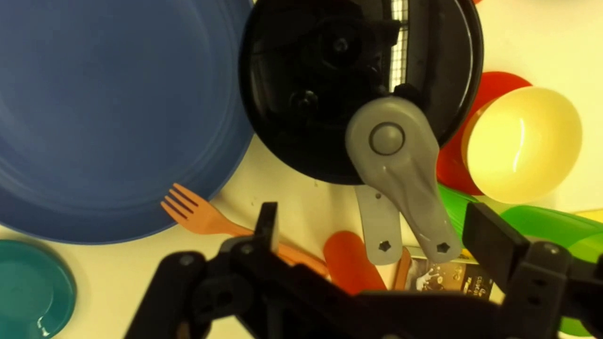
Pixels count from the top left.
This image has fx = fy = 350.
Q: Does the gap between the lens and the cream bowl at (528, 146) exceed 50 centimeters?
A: no
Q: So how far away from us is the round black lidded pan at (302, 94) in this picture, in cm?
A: 16.7
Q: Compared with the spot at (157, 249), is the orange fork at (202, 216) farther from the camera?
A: no
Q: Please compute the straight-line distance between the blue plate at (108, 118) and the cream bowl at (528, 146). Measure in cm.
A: 30.4
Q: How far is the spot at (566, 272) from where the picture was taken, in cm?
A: 10.2
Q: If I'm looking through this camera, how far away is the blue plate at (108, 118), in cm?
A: 25.0
